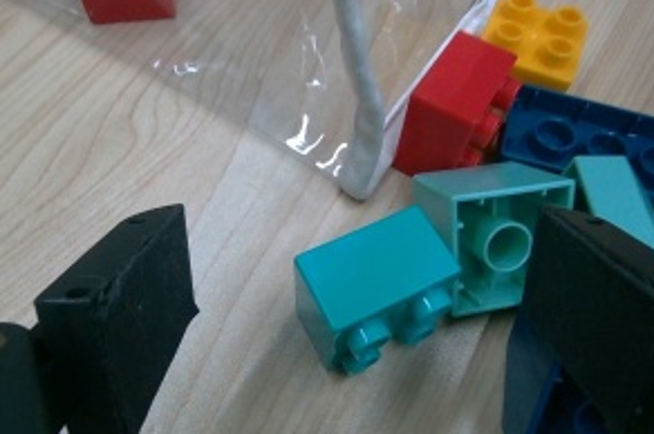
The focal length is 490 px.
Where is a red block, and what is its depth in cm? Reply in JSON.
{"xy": [464, 92], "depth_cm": 12.9}
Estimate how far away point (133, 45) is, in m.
0.18
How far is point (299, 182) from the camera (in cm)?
15.3
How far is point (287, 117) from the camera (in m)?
0.17
